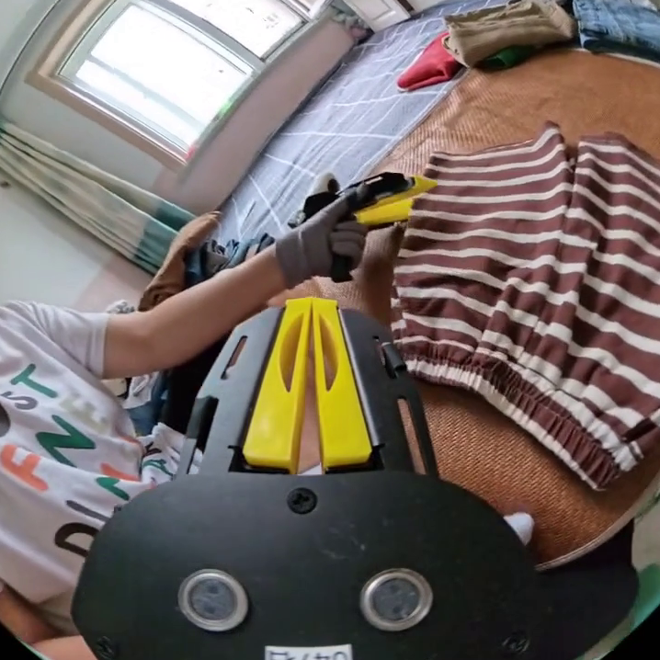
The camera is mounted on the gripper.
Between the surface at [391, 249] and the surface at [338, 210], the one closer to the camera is the surface at [338, 210].
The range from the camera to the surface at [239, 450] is 0.064 metres.
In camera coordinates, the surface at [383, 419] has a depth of 0.072 metres.
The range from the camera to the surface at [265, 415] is 0.072 metres.
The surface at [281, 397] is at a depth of 0.077 metres.
